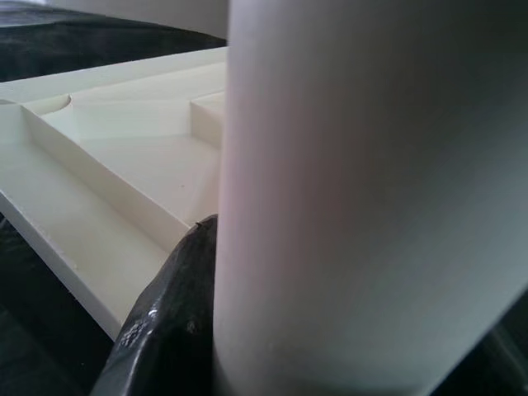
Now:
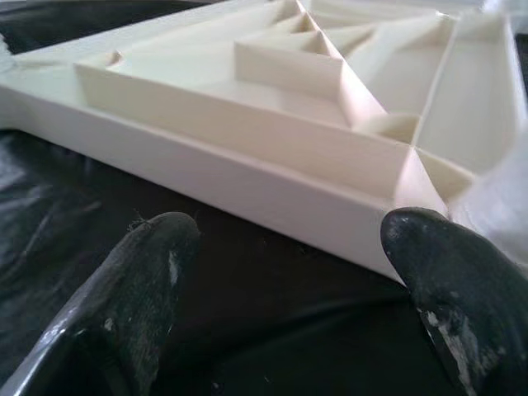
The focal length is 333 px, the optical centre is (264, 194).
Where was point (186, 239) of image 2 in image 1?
on the gripper
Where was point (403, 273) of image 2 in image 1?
on the gripper
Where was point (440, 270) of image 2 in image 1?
on the gripper
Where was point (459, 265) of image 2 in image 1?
on the gripper
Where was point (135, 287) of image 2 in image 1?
on the gripper
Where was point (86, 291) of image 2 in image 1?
on the gripper
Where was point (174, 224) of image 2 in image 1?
on the gripper
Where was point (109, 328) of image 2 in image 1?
on the gripper
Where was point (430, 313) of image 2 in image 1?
on the gripper
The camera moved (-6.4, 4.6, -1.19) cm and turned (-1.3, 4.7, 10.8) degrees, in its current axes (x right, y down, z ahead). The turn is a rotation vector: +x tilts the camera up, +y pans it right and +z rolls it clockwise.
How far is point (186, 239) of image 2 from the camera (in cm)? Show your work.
Match in image 1: it moves with the camera, so can't triangulate
Depth ≈ 8.8 cm
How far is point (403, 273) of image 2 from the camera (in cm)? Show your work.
Match in image 1: it moves with the camera, so can't triangulate
Depth ≈ 8.9 cm
